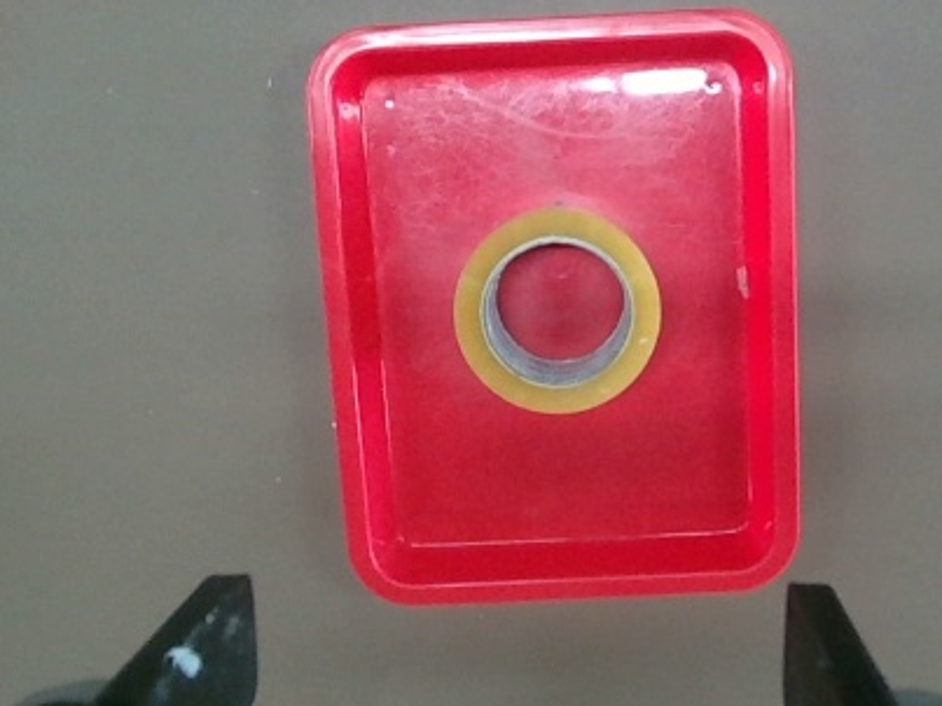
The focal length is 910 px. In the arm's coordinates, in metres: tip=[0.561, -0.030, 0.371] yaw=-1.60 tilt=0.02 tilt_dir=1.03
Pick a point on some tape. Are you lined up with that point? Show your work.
Tape: at (552, 386)
Spot straight below the gripper: (572, 306)
Error right in the image ≈ -0.010 m
Error up in the image ≈ -0.036 m
Image right, in the arm's axes = (cos(yaw), sin(yaw)) = (cos(-1.60), sin(-1.60)) = (-0.029, -1.000)
Image up, in the arm's axes = (-sin(yaw), cos(yaw)) = (1.000, -0.029)
Move = error right * image right + error up * image up = -0.010 * (-0.029, -1.000) + (-0.036) * (1.000, -0.029) = (-0.036, 0.011) m
New position = tip + move = (0.561, -0.030) + (-0.036, 0.011) = (0.525, -0.019) m
Distance to move = sqrt((-0.036)^2 + 0.011^2) = 0.038 m
Lined up (within 0.02 m)? 0.038 >= 0.02, so no
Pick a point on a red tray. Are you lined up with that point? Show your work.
Red tray: at (559, 195)
Spot straight below the gripper: (572, 306)
Error right in the image ≈ -0.006 m
Error up in the image ≈ 0.067 m
Image right, in the arm's axes = (cos(yaw), sin(yaw)) = (cos(-1.60), sin(-1.60)) = (-0.029, -1.000)
Image up, in the arm's axes = (-sin(yaw), cos(yaw)) = (1.000, -0.029)
Move = error right * image right + error up * image up = -0.006 * (-0.029, -1.000) + 0.067 * (1.000, -0.029) = (0.067, 0.004) m
New position = tip + move = (0.561, -0.030) + (0.067, 0.004) = (0.628, -0.026) m
Distance to move = sqrt(0.067^2 + 0.004^2) = 0.067 m
Lined up (within 0.02 m)? 0.067 >= 0.02, so no
